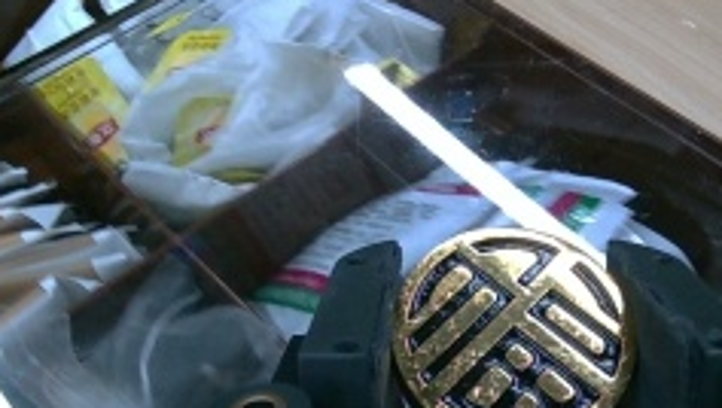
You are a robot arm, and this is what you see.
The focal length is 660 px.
- Estimate the distance between the camera and the spot seen at column 717, row 65. Give it in centimeters.
- roughly 30.0 centimetres
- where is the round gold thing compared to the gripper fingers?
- between the two fingers
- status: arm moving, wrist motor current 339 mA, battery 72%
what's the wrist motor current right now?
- 339 mA
- At what distance from the camera does pixel column 373, row 22 appear? Give it in centimeters.
- roughly 24.3 centimetres
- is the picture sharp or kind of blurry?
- it's fairly blurry and low-res, with glare on the shiny surface.
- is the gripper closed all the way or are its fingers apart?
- the fingers are apart, one on each side of a round gold piece.
